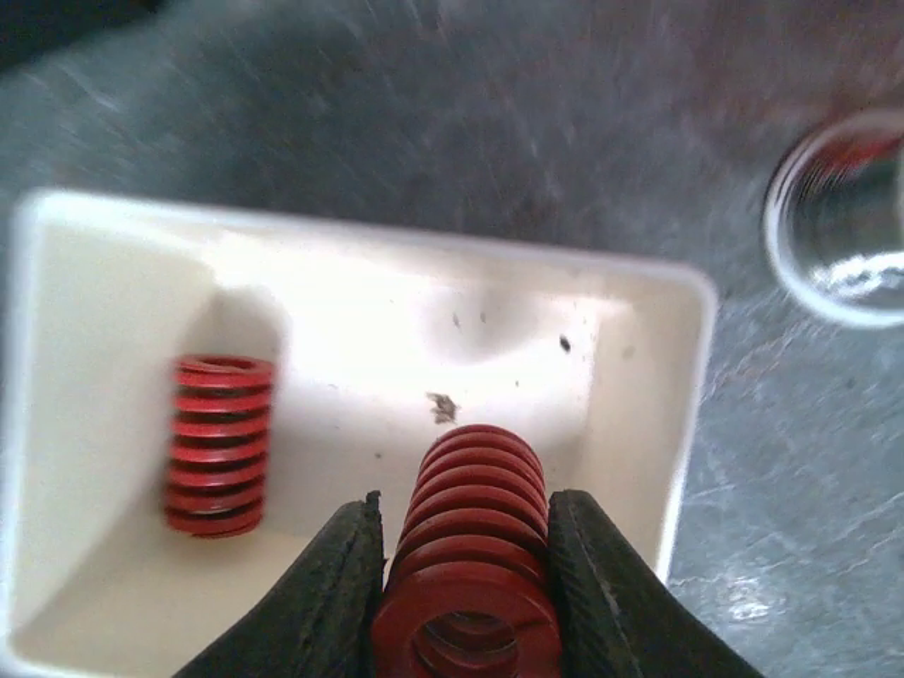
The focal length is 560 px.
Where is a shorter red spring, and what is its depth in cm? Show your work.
Location: (221, 445)
Edges: (171, 442), (269, 451)
Size in the image = √((269 - 171)² + (451 - 442)²) = 98 px
Physical size ≈ 2.8 cm
Depth = focal length × physical size / size in the image = 560 × 2.8 / 98 = 16.0 cm
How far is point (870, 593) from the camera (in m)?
0.18
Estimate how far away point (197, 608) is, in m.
0.15
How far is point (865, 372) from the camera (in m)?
0.17
